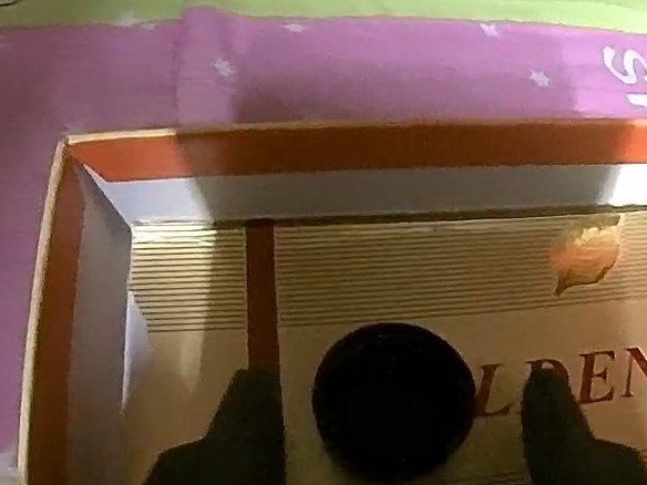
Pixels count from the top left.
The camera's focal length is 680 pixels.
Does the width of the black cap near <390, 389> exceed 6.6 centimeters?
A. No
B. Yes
A.
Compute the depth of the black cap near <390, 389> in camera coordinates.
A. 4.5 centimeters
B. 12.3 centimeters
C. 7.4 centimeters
B.
